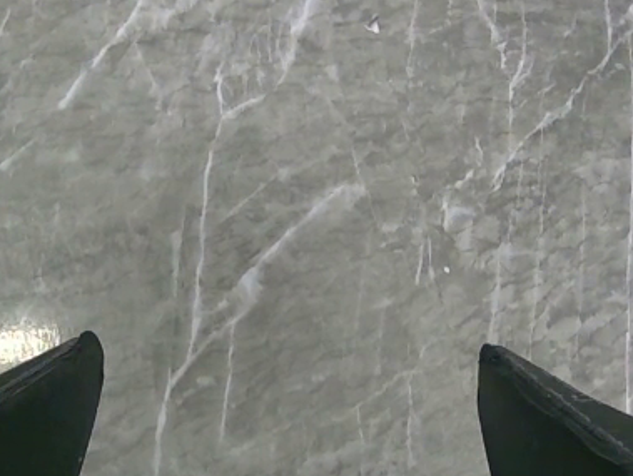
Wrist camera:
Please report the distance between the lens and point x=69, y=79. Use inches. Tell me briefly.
From where the picture was taken, point x=69, y=79 is about 13.3 inches away.
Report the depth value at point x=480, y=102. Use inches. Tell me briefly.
In camera coordinates, point x=480, y=102 has a depth of 17.0 inches.
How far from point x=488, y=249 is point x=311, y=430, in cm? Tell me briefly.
The distance separating point x=311, y=430 and point x=488, y=249 is roughly 15.8 centimeters.
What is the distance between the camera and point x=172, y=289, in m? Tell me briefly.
Point x=172, y=289 has a depth from the camera of 0.328 meters.
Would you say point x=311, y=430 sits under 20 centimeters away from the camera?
nope
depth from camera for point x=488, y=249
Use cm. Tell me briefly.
The range from the camera to point x=488, y=249 is 40.3 centimeters.
